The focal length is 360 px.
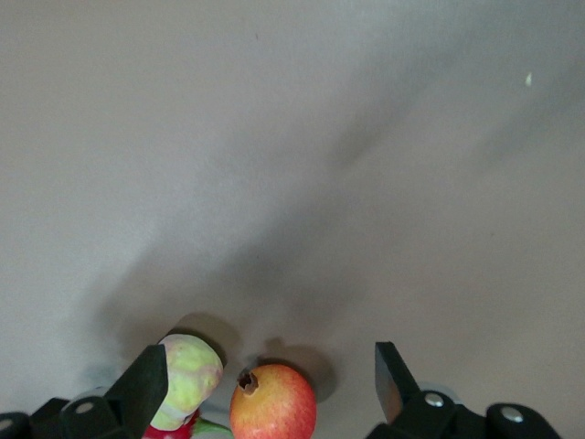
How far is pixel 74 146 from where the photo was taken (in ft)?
0.89

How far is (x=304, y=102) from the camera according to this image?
235 millimetres

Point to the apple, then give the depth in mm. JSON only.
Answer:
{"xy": [271, 402], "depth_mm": 286}

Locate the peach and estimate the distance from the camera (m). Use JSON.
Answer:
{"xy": [187, 379], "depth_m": 0.290}

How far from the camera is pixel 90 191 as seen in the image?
0.29m

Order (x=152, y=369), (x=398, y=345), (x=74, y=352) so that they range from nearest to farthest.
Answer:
(x=152, y=369) < (x=398, y=345) < (x=74, y=352)

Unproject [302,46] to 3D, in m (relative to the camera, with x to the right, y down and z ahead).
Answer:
(0.005, -0.110, 0.222)

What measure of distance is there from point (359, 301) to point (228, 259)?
0.371 feet

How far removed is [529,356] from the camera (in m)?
0.29

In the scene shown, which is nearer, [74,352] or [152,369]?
[152,369]

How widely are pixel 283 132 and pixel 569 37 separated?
0.17 m

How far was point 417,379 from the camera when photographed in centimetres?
31.4

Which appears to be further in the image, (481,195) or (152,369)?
(481,195)

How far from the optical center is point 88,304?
0.34 meters

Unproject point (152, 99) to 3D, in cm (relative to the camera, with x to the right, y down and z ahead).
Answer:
(-10.1, -8.6, 24.9)

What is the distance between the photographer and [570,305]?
26.5cm

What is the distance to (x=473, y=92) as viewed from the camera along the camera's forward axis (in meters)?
0.22

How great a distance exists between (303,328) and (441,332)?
0.12 metres

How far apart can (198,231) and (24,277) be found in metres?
0.19
